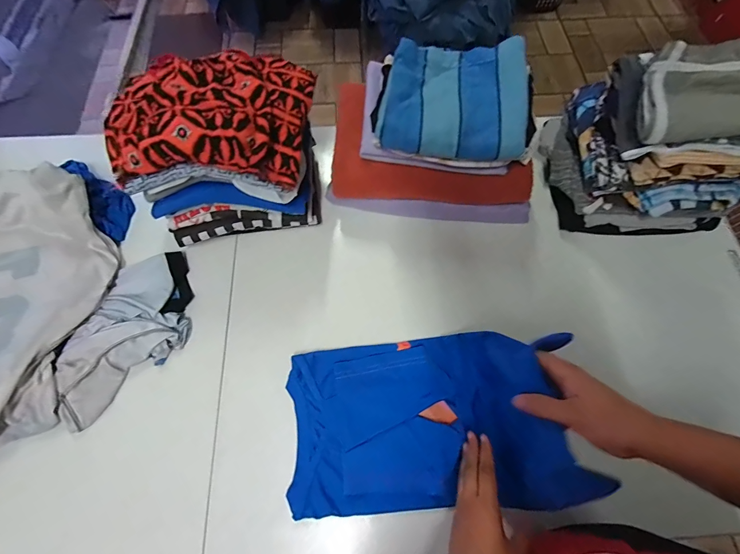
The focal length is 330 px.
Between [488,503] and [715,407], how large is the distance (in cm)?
42.5

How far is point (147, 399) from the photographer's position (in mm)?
503

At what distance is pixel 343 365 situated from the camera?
51.0 cm

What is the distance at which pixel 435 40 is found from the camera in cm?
136.9

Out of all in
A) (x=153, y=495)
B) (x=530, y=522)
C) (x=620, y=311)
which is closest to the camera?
(x=530, y=522)

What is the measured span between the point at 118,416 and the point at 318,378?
0.305 meters

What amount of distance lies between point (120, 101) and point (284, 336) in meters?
0.417

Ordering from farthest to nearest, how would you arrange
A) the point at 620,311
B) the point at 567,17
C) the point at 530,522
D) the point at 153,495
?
the point at 567,17, the point at 620,311, the point at 153,495, the point at 530,522

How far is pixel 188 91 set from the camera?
0.419 m

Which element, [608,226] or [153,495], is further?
[608,226]

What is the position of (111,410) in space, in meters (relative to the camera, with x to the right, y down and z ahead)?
(-0.390, 0.202, 0.495)

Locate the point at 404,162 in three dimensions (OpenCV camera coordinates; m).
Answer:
(0.057, -0.186, 0.534)

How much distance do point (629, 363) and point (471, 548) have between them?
1.301 feet

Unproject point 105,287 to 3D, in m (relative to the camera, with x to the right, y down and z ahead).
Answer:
(-0.443, 0.017, 0.548)

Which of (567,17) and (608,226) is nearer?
(608,226)

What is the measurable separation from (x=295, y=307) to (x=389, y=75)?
385 mm

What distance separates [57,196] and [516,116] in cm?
72.1

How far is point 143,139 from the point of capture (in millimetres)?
403

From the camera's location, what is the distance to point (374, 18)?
4.696 ft

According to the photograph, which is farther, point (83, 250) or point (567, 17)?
point (567, 17)

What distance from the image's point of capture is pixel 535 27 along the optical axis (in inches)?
75.98

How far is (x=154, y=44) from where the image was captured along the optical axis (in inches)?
70.45

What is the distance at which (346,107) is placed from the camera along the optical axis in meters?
0.562
